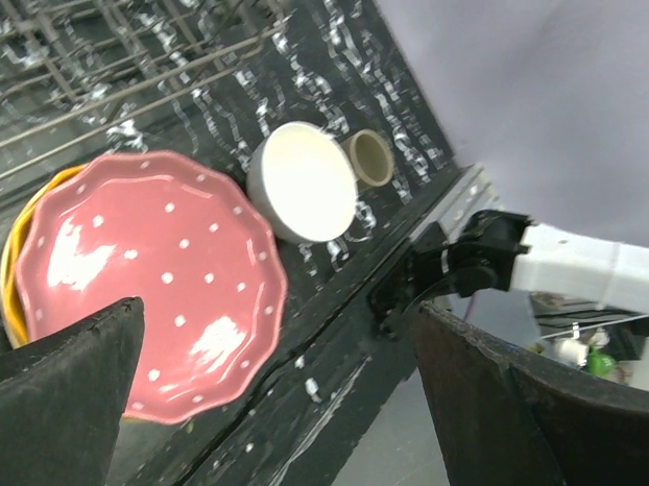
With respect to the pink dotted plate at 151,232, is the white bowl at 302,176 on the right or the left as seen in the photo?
right
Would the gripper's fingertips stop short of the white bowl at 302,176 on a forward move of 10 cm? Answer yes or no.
yes
